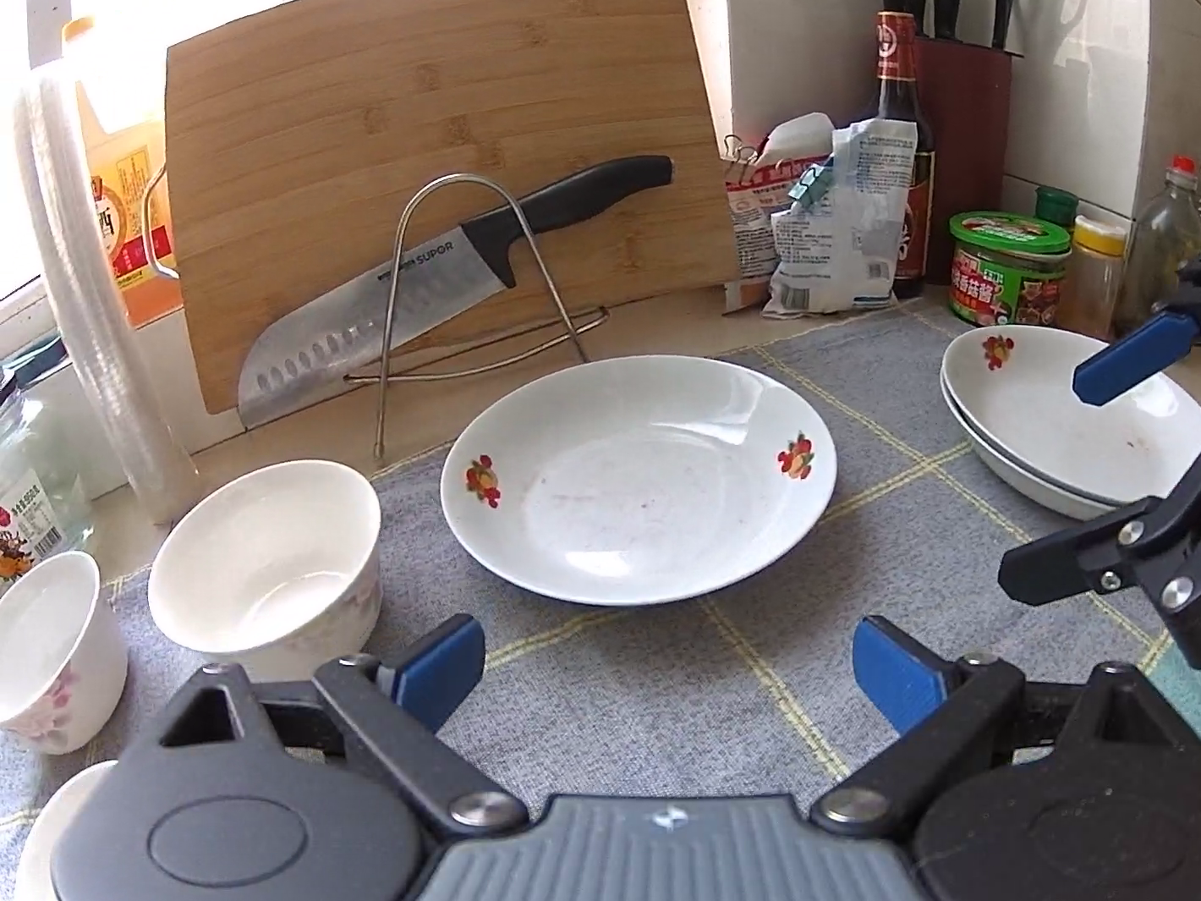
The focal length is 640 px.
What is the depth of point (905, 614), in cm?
23.5
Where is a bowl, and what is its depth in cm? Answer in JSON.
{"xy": [265, 579], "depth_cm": 24.5}
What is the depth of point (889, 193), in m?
0.422
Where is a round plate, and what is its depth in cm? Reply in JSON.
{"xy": [1040, 491], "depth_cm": 26.1}
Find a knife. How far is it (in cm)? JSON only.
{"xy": [298, 361], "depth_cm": 31.3}
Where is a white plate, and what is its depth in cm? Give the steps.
Position in the image: (636, 480)
Edges: (442, 497), (835, 464)
Size in pixels = sqrt((835 - 442)**2 + (497 - 464)**2) = 394 px
Physical size ~ 17.1 cm
Depth = focal length * physical size / size in pixels = 640 * 17.1 / 394 = 27.8 cm
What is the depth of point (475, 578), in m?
0.263
